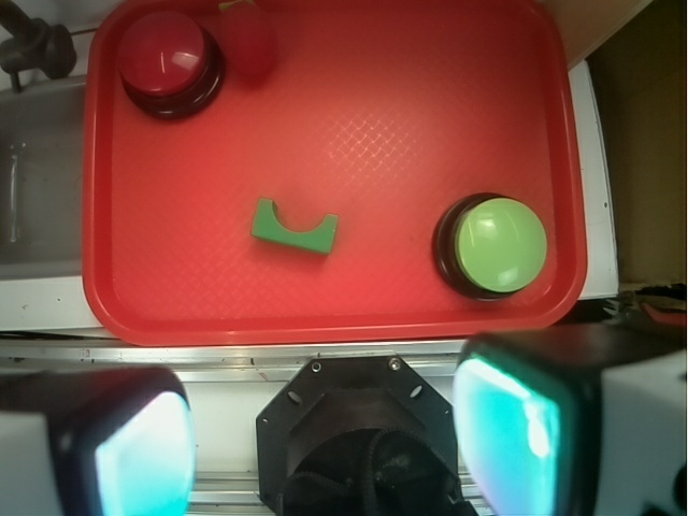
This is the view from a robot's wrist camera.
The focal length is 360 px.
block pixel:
<292, 240>
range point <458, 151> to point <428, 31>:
11.0 centimetres
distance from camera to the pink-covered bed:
Not in the image
